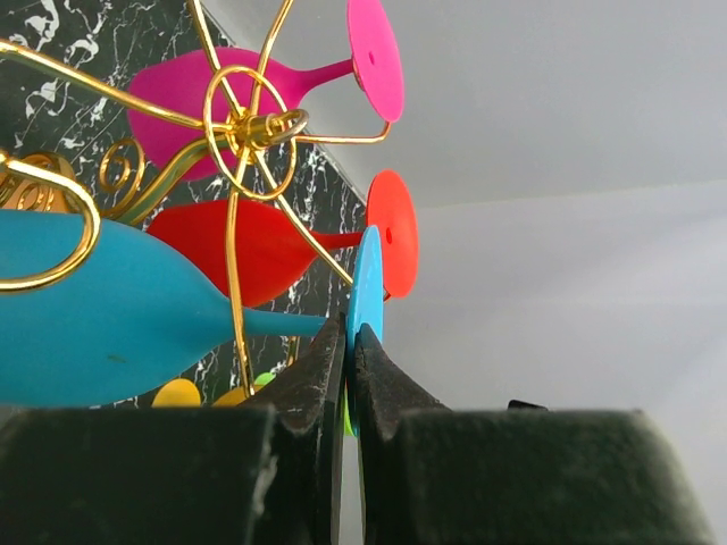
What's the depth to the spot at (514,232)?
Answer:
36.8in.
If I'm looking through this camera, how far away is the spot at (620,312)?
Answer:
30.3in.
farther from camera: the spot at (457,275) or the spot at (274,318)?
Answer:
The spot at (457,275).
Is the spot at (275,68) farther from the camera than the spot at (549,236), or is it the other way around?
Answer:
The spot at (549,236).
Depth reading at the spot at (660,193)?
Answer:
32.4in.
